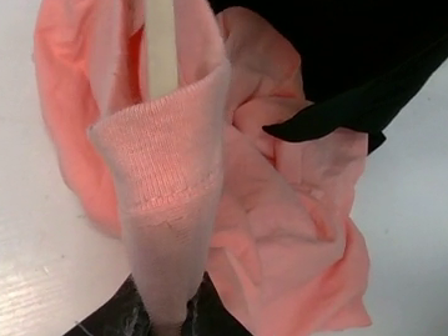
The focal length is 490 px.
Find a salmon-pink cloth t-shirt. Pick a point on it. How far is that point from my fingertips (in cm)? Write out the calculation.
Where the fingertips would meet: pixel (173, 275), depth ≈ 14.9 cm
Salmon-pink cloth t-shirt: pixel (177, 172), depth ≈ 10.1 cm
Ahead = object depth − fingertip depth = 10.1 − 14.9 = -4.8 cm
Right of the fingertips ≈ 0.3 cm
Down from the fingertips ≈ -2.6 cm
Distance = √(ahead² + right² + down²) = √((-4.8)² + 0.3² + (-2.6)²) = 5.5 cm
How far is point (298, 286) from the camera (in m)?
0.39
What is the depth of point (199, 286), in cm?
11.4
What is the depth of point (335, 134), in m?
0.45
